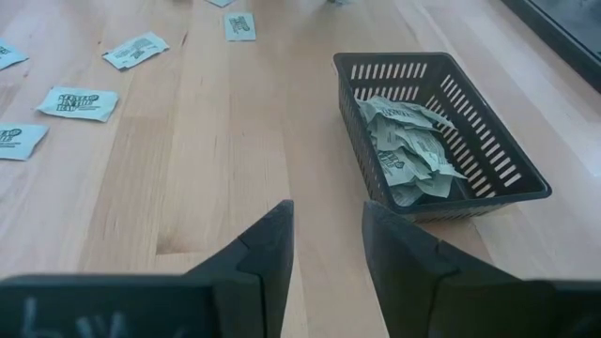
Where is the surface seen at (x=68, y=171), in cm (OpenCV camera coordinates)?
(-17.8, 0.2, 22.9)

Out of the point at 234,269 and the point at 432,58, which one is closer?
the point at 234,269

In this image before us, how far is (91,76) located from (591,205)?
471mm

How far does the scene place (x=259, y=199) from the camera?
0.761 feet

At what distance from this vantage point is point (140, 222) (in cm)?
21.1

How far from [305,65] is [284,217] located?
281mm

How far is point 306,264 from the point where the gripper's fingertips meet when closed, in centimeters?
10.8

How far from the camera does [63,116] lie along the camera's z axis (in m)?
0.259

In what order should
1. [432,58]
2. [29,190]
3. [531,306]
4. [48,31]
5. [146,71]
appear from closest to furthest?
1. [531,306]
2. [29,190]
3. [432,58]
4. [146,71]
5. [48,31]

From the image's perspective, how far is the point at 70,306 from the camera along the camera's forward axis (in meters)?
0.034

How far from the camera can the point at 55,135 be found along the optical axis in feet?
0.812

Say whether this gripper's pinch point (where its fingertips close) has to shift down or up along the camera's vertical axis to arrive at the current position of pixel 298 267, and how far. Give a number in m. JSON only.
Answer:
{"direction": "down", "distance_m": 0.048}

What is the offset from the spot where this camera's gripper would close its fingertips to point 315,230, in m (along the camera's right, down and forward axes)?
(-0.001, 0.026, 0.112)

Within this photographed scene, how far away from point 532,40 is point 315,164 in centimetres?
39.3

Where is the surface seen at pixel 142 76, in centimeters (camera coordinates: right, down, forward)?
(-15.9, -9.2, 30.1)

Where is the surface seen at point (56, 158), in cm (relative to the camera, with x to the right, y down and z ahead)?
(-19.1, -0.8, 23.5)

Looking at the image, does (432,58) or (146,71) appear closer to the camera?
(432,58)

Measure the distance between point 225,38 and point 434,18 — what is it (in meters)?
0.297

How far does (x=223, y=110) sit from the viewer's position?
284 millimetres

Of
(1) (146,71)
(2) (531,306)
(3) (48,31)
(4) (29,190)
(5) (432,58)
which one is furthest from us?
(3) (48,31)

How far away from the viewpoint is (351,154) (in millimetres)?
267

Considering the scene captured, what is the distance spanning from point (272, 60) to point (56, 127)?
21.1 centimetres

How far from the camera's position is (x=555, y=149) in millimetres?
295

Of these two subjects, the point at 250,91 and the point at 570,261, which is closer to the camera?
the point at 570,261

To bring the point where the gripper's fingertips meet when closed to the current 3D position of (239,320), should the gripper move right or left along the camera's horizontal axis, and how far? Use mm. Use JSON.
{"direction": "left", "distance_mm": 19}

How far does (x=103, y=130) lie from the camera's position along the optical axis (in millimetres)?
255

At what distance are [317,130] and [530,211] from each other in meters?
0.191
